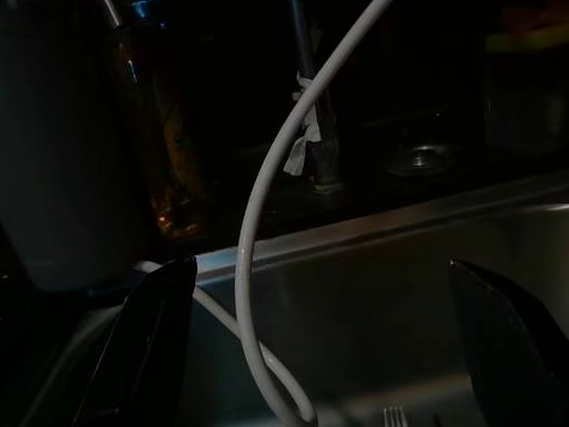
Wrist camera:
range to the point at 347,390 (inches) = 20
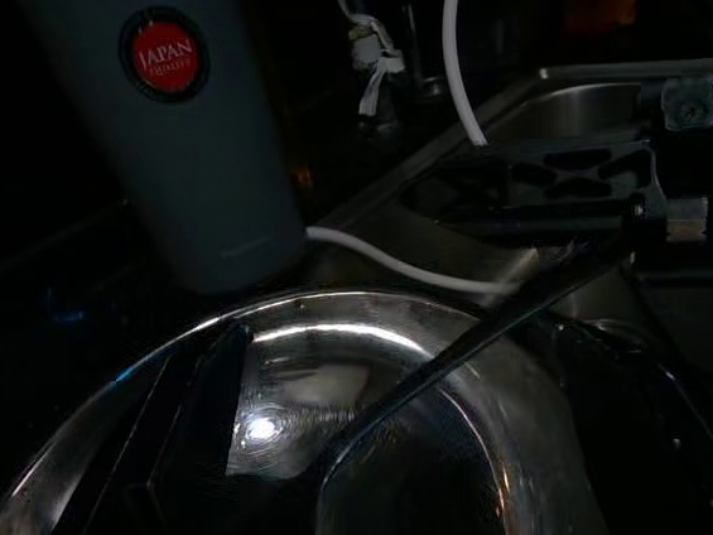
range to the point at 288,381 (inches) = 7
